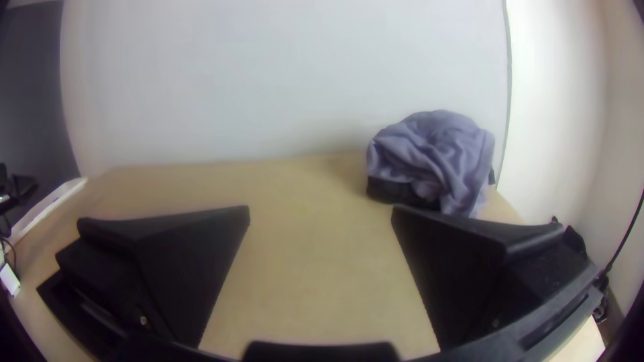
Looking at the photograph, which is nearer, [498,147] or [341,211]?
[341,211]

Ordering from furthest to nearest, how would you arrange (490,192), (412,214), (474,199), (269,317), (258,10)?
(258,10) > (490,192) > (474,199) > (269,317) > (412,214)

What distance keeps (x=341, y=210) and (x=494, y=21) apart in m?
0.747

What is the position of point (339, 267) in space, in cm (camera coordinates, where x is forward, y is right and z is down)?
(24.1, 2.0, 13.0)

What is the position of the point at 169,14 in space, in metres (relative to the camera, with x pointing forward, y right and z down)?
(0.566, -0.541, -0.492)

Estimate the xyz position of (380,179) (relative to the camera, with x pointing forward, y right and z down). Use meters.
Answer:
(0.346, 0.089, 0.039)

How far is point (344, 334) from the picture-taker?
0.158m

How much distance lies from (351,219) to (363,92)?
1.367ft

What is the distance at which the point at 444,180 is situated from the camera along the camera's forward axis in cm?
28.5

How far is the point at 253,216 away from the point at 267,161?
239mm

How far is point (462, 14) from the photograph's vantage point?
0.508m

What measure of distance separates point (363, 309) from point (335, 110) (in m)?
0.548

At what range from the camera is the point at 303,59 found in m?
0.611

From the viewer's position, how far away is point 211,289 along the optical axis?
6.7cm

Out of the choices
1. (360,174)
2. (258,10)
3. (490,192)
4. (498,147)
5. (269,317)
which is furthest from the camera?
(498,147)

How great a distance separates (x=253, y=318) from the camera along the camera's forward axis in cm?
17.8

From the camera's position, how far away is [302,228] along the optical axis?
315mm

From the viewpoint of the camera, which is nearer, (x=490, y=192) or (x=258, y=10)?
(x=490, y=192)

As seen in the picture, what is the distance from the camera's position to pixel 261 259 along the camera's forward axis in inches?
10.25

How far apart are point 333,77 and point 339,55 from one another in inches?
2.53

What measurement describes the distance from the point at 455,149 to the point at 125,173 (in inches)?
37.56

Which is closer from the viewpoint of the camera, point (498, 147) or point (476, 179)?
point (476, 179)

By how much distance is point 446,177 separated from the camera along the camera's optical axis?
0.933 feet
